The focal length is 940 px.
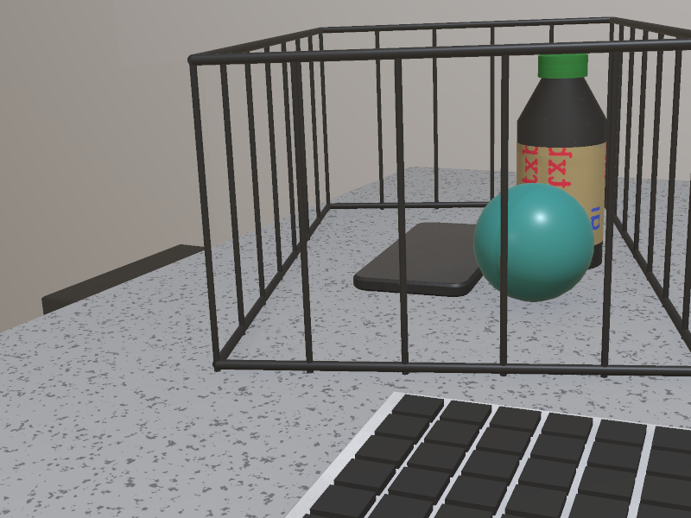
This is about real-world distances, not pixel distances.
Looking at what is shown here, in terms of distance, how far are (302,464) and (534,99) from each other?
0.31 m

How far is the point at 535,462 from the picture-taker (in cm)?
31.6

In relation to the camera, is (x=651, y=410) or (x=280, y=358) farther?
(x=280, y=358)

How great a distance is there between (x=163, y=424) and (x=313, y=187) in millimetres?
2243

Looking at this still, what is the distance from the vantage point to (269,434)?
1.257 ft

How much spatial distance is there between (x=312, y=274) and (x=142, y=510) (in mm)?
291

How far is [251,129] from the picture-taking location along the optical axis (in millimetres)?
519

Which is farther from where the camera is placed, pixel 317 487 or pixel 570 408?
pixel 570 408

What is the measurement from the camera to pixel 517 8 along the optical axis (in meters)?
2.27

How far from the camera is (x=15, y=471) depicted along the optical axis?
36.1 cm

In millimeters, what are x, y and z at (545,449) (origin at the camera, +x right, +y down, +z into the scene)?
(69, 66, 325)

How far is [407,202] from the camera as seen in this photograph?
778 mm

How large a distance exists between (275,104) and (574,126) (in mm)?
2097

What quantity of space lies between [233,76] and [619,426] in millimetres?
2402

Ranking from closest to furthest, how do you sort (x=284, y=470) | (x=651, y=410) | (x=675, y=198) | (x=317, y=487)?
(x=317, y=487) < (x=284, y=470) < (x=651, y=410) < (x=675, y=198)

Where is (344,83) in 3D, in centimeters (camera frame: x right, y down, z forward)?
(-0.3, -46.7, 250.5)

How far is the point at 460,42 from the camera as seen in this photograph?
2.35m

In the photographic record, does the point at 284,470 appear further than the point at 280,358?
No

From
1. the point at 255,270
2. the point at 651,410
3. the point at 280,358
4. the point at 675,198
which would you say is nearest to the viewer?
the point at 651,410

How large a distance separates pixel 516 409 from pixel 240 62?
0.19m

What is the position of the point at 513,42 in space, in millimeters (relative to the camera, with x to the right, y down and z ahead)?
(409, -527, 2295)

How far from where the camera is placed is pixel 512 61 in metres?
2.31

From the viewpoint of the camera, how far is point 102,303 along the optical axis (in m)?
0.56
